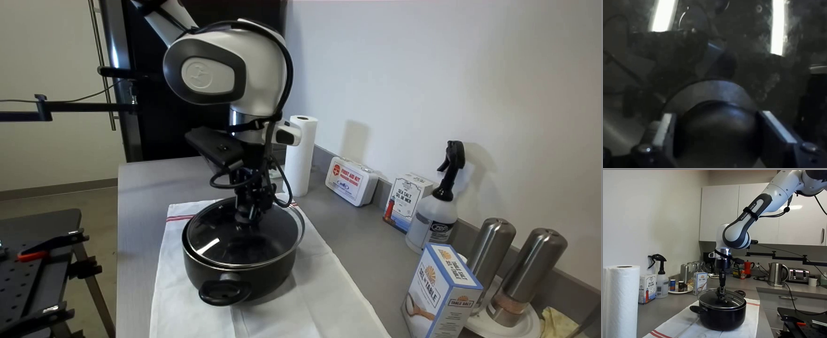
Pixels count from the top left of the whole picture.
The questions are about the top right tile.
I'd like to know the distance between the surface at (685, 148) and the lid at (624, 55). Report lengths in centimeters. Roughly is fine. The vector from the surface at (685, 148) to the lid at (624, 55) has a length of 7 cm.
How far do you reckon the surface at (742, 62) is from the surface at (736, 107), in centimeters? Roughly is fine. Going straight from the surface at (742, 62) to the surface at (736, 107) covers 5 cm.
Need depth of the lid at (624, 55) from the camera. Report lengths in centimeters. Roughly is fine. The lid at (624, 55) lies at roughly 18 cm from the camera.
